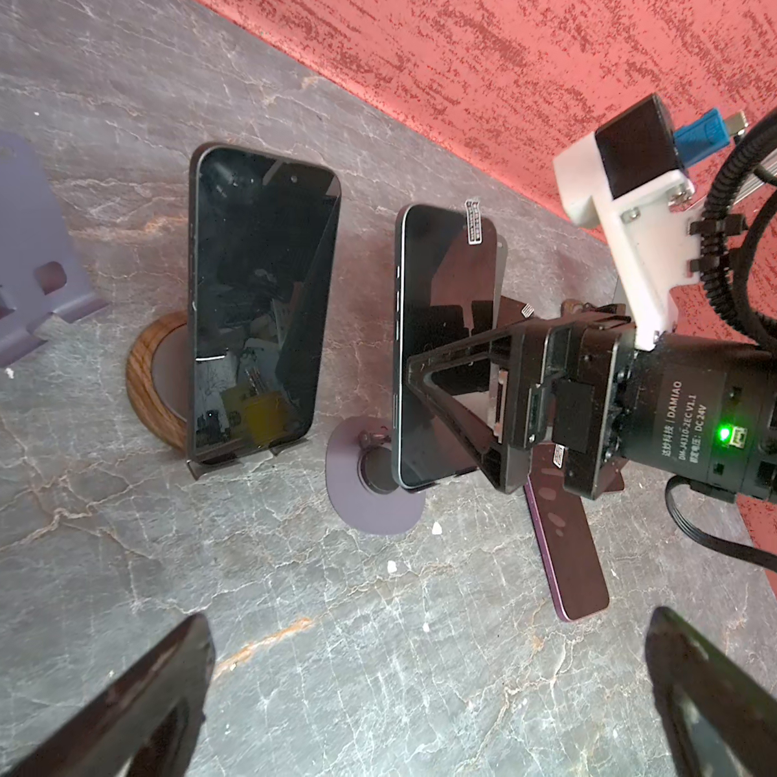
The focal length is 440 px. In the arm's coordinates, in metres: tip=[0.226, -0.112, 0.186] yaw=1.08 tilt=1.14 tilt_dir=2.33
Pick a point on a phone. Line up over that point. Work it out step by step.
Phone: at (263, 203)
Where the gripper would land: (216, 669)
Error right in the picture ≈ -0.049 m (measured parallel to the ground, though from here the point appears right of the landing spot)
Error up in the picture ≈ 0.163 m
Picture right, in the arm's axes = (cos(yaw), sin(yaw)) = (cos(1.08), sin(1.08)) = (0.471, 0.882)
Picture up, in the arm's axes = (-sin(yaw), cos(yaw)) = (-0.882, 0.471)
Move = error right * picture right + error up * picture up = -0.049 * (0.471, 0.882) + 0.163 * (-0.882, 0.471) = (-0.167, 0.034) m
New position = tip + move = (0.226, -0.112) + (-0.167, 0.034) = (0.059, -0.078) m
Distance to move = sqrt((-0.167)^2 + 0.034^2) = 0.170 m
Lined up already (within 0.02 m)? 0.170 >= 0.02, so no
